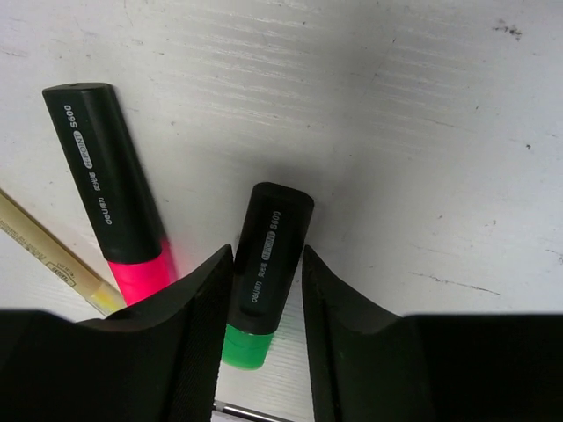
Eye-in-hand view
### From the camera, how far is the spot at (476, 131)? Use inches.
It's about 4.3 in away.

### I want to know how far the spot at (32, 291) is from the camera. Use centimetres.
Approximately 20.6 cm.

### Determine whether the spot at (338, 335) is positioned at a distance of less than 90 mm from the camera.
Yes

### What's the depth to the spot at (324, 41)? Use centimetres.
It's roughly 10.3 cm from the lens.

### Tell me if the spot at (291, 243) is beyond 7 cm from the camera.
Yes

